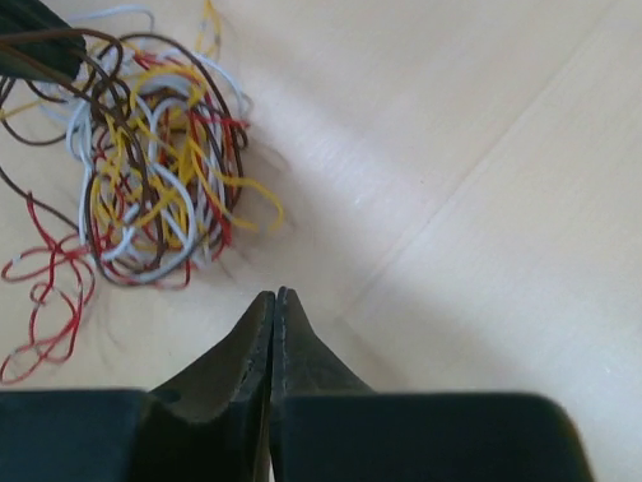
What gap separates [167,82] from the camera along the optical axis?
0.19m

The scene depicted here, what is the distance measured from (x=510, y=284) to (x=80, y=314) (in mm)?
175

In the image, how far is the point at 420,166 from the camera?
0.19 metres

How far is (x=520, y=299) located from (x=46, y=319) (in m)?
0.20

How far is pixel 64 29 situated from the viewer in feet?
0.48

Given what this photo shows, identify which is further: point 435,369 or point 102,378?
point 102,378

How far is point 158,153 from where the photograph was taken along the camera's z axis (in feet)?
0.62

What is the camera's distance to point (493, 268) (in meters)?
0.18

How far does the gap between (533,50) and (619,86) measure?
3.1 centimetres

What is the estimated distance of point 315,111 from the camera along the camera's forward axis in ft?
0.66

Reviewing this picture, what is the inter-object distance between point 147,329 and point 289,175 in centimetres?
8.7

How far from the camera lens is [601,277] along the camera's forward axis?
172mm

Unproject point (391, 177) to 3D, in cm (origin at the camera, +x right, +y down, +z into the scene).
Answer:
(2.6, -2.4, 19.1)

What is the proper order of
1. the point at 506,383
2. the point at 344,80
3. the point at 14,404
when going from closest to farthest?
the point at 14,404 < the point at 506,383 < the point at 344,80

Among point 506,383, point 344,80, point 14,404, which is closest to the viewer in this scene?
point 14,404

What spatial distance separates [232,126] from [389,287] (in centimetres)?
8.8

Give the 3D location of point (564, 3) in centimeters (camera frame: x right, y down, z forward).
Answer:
(8.8, -8.6, 18.4)

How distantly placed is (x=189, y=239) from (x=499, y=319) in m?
0.12

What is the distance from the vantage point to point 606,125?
6.96 inches

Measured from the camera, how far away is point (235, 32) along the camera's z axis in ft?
0.70

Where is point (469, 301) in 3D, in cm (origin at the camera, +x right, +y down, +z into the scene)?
(5.2, 2.1, 18.1)

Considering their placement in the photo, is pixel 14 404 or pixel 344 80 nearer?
pixel 14 404
